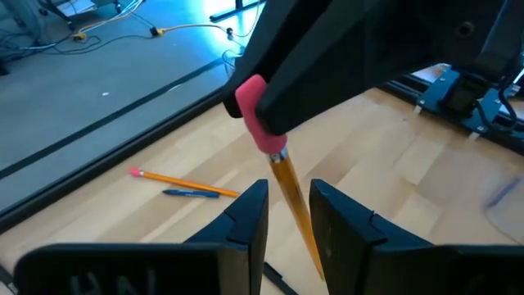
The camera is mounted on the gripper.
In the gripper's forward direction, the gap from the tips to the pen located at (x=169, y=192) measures 26.5 cm.
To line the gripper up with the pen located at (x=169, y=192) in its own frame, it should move 15.7 cm left and 14.6 cm down.
